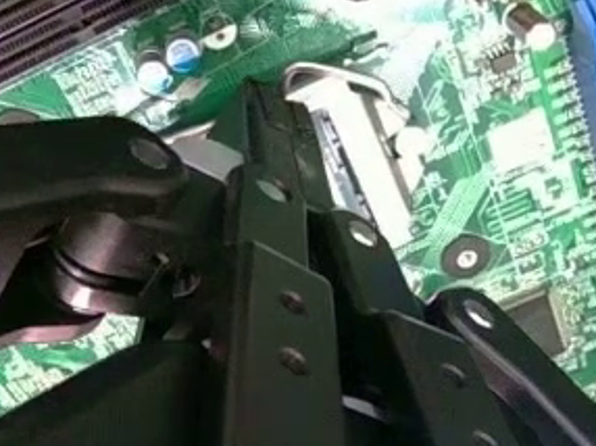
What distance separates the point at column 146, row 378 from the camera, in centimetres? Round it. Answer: 8 cm
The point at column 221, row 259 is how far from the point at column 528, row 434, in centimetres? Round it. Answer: 5 cm
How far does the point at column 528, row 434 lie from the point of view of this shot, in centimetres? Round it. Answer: 11 cm
